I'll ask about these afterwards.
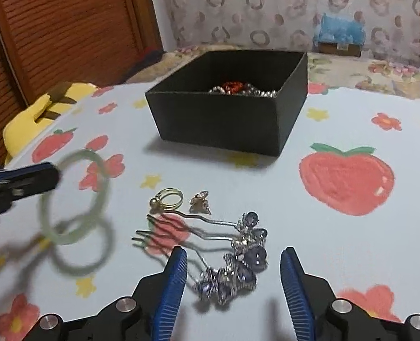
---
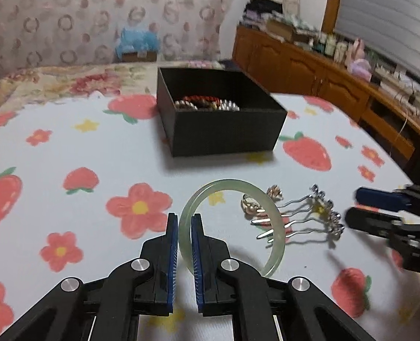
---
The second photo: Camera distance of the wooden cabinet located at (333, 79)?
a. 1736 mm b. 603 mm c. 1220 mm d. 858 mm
c
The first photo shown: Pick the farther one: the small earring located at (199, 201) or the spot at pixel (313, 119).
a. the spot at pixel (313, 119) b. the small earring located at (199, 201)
a
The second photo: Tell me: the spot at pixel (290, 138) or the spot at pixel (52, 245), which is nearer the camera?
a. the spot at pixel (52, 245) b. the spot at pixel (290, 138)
a
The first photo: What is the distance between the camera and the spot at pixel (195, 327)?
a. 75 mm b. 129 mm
b
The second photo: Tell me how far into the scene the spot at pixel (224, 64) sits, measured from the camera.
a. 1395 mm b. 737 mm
a
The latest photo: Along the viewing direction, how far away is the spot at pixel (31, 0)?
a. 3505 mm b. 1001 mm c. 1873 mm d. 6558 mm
b
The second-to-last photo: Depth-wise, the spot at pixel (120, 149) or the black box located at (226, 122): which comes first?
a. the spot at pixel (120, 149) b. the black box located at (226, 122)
b
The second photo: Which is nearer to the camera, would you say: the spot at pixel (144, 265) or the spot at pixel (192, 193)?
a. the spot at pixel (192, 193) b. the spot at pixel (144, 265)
b
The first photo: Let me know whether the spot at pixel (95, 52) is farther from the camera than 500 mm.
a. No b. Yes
b
